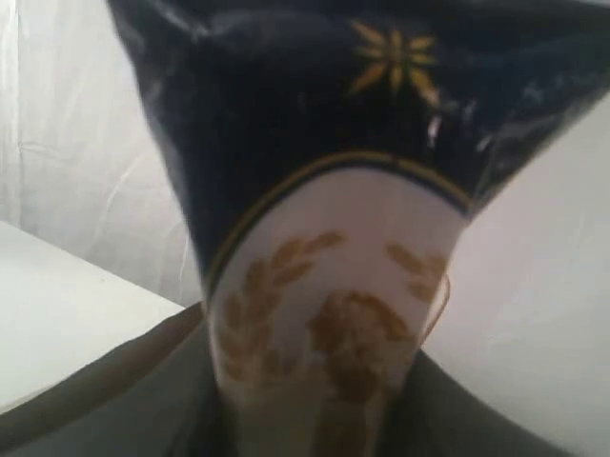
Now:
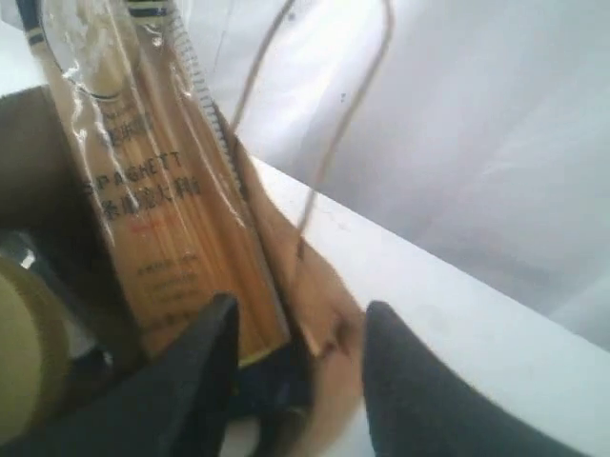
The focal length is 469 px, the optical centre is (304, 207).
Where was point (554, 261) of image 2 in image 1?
[581, 438]
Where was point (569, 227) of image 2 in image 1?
[587, 400]
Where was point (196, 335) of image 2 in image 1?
on the gripper
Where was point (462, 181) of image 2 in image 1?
[470, 357]
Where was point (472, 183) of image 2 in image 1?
[480, 359]
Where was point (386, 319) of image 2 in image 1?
on the gripper
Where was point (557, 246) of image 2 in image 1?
[580, 421]
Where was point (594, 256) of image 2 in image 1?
out of view
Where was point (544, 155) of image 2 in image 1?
[544, 329]
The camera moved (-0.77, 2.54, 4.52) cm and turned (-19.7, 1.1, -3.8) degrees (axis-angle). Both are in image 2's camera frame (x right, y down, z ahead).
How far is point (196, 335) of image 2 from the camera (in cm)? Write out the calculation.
In image 1: it moves with the camera, so can't triangulate
Depth by eye ≈ 9.1 cm
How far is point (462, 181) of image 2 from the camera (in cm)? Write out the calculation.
In image 1: (470, 357)
Lens distortion: small
Without the rotation = (470, 357) rotated by (19.7, -1.1, 3.8) degrees = (447, 200)
Parallax in y = 200 − 181 = 19 px
Pixels from centre = 200 − 207 = -7 px
Depth = (focal length × move down − pixels from centre × move ahead) ÷ parallax = (469 × 2.54 − (-7) × 4.52) ÷ 19 = (1191.26 − (-31.64)) ÷ 19 = 1222.9 ÷ 19 = 64.4 cm
